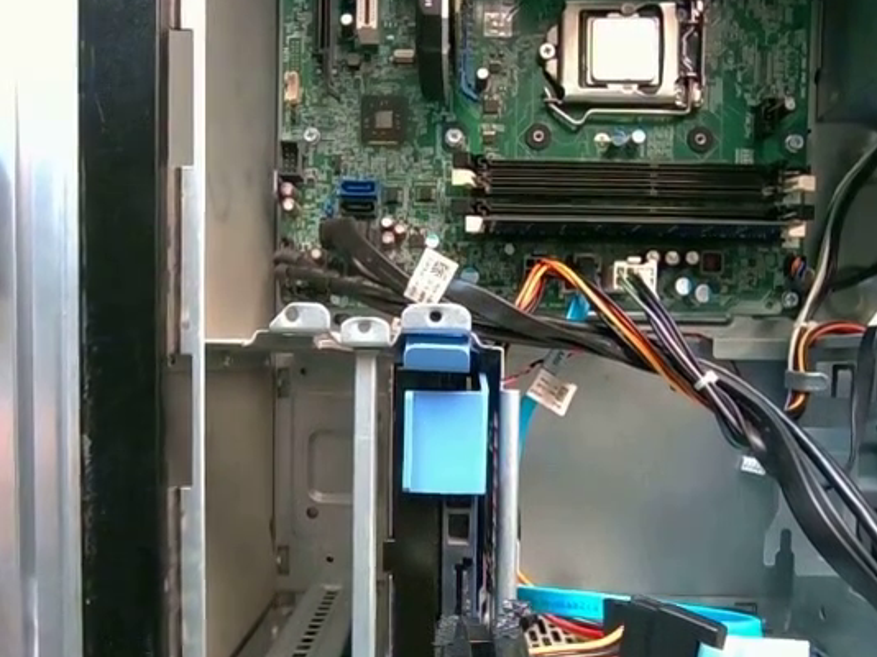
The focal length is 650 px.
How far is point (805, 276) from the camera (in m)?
0.295
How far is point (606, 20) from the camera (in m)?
0.292
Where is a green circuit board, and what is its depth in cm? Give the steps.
Location: (759, 28)
Endpoints: (299, 153), (807, 153)
Apparent size = 807 - 299 = 508 px
Physical size: about 23.5 cm
Depth = focal length * physical size / apparent size = 650 * 23.5 / 508 = 30.1 cm
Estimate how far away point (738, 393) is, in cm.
24.7
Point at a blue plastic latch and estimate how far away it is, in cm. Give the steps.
Location: (445, 422)
Endpoints: (444, 494), (447, 392)
Apparent size = sqrt((447 - 444)^2 + (494 - 392)^2) = 102 px
Physical size: about 2.6 cm
Depth = focal length * physical size / apparent size = 650 * 2.6 / 102 = 16.6 cm
